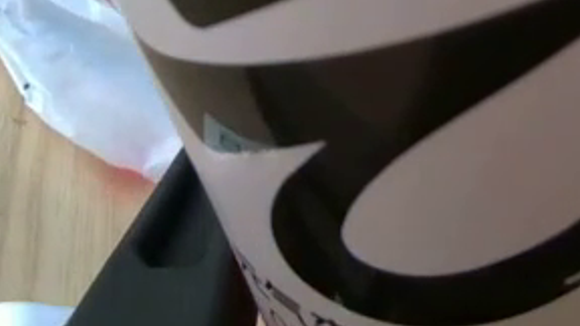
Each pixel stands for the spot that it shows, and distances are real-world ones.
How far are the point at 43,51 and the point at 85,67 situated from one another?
16 millimetres

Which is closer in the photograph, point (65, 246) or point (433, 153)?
point (433, 153)

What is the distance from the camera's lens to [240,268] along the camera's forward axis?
0.088 m

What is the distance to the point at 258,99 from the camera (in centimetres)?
5.5

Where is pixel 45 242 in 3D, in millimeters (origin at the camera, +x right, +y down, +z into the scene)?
(-83, 27, 246)

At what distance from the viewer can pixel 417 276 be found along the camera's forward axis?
0.064m

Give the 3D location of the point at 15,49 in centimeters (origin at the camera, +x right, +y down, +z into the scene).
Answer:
(-10.1, -4.3, 25.9)

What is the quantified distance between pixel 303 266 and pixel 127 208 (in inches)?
8.85

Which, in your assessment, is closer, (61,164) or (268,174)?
(268,174)

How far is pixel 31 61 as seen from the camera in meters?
0.261

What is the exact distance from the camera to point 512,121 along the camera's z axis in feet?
0.162

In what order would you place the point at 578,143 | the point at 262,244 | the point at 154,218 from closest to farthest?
the point at 578,143, the point at 262,244, the point at 154,218

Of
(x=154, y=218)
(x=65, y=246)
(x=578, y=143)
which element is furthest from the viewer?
(x=65, y=246)

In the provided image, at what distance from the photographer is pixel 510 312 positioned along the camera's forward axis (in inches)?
2.59

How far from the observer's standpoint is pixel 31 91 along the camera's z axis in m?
0.263

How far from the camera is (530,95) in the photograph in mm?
47

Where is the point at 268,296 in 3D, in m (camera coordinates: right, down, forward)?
(-0.002, 0.015, 0.080)

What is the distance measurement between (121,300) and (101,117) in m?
0.201

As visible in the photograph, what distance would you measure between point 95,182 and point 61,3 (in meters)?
0.072

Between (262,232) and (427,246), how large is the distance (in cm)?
1.8

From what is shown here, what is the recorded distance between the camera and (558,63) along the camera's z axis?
4.5cm

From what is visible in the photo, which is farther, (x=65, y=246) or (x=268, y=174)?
(x=65, y=246)

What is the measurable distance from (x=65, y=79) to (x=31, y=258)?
7.0 centimetres
